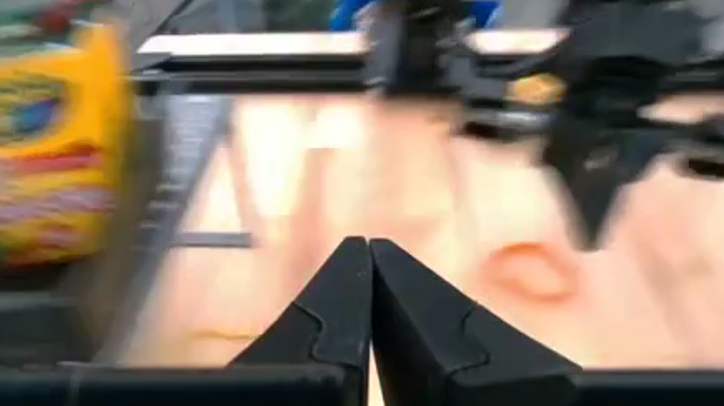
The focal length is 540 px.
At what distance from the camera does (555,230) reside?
46.3 cm

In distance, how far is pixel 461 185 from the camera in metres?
0.51

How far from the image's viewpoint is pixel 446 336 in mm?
68

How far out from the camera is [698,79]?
630 millimetres

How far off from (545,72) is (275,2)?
2092mm

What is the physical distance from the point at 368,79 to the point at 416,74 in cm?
5.6

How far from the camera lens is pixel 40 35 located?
0.20m

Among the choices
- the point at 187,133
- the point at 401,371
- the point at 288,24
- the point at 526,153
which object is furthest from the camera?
the point at 288,24

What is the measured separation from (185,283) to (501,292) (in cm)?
24.1

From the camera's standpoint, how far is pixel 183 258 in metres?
0.44

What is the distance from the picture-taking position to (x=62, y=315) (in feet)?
0.59

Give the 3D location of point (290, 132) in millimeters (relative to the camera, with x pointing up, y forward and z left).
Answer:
(78, 586, 79)

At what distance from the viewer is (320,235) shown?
1.503ft

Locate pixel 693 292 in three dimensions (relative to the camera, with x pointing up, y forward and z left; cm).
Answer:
(-6.4, 41.4, -24.0)

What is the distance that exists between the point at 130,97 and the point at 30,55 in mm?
57

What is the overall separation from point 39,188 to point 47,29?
67 mm

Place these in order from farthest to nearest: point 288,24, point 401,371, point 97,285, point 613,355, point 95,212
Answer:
point 288,24, point 613,355, point 95,212, point 97,285, point 401,371

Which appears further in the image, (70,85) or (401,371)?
(70,85)

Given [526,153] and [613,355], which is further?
[526,153]

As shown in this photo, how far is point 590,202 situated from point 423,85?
33.2 centimetres

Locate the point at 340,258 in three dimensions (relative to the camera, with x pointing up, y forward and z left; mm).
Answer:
(-10, 95, 4)

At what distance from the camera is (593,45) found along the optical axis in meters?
0.34
